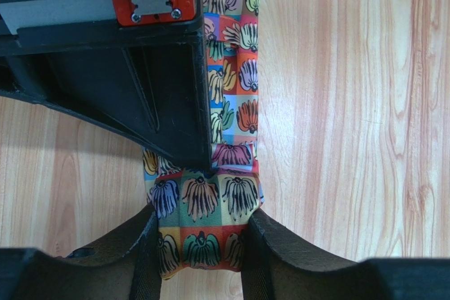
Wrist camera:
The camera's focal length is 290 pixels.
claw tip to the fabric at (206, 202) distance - 3.3 cm
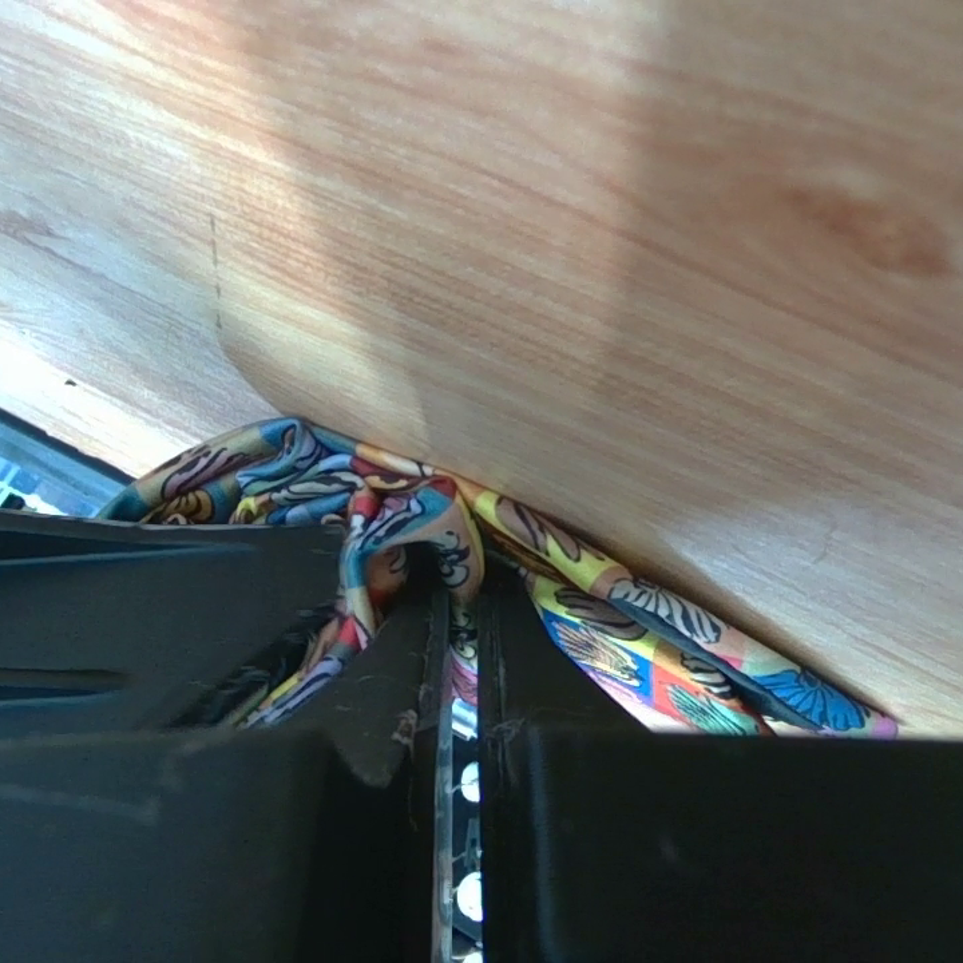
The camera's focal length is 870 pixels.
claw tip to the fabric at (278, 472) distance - 3.8 cm
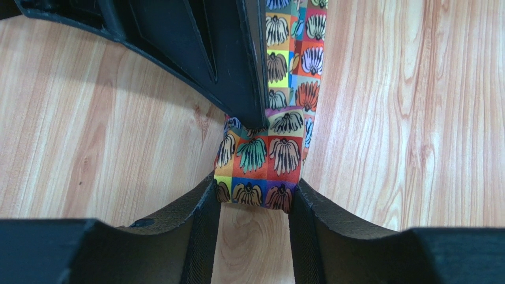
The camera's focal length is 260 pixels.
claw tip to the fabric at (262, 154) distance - 3.0 cm
